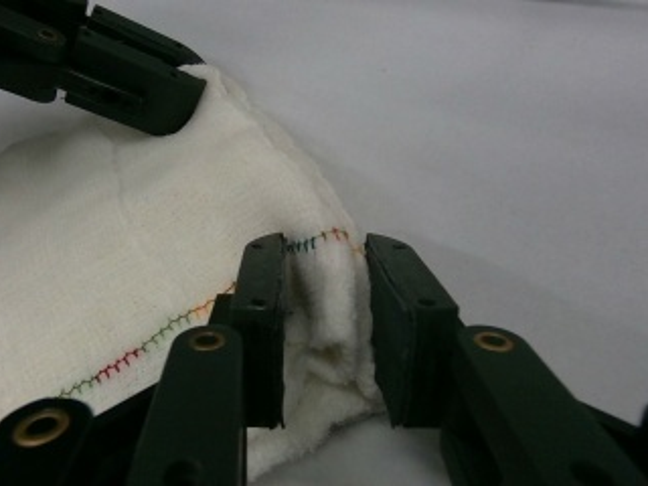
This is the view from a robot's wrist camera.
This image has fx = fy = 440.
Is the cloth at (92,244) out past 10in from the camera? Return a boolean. false
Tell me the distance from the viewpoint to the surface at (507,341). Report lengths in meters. 0.068
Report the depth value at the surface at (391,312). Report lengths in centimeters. 7.7
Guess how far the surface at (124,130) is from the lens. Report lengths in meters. 0.152
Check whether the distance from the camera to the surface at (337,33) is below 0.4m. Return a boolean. true
